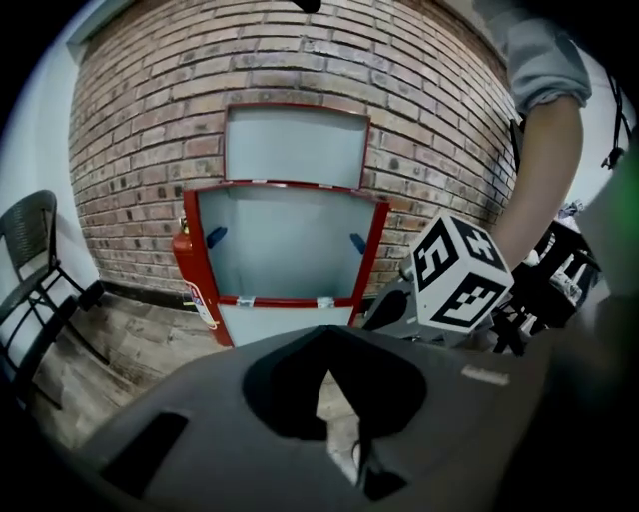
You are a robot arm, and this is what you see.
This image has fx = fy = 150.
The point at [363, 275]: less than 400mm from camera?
yep
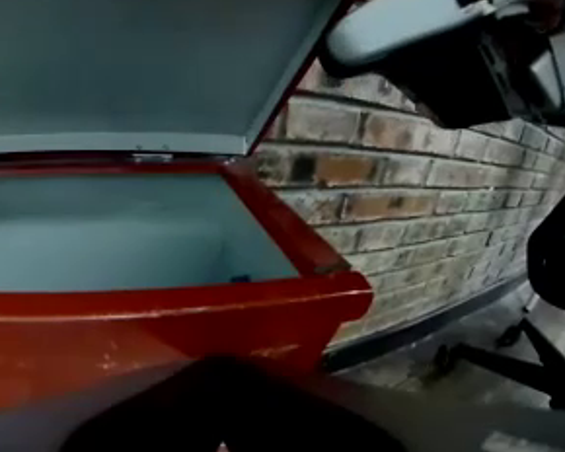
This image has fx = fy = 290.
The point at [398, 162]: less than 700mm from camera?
yep
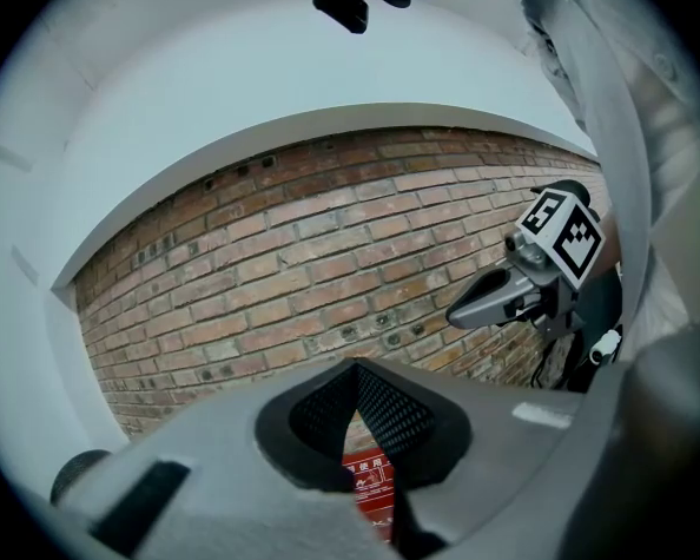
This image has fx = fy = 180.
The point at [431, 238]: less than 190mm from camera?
nope
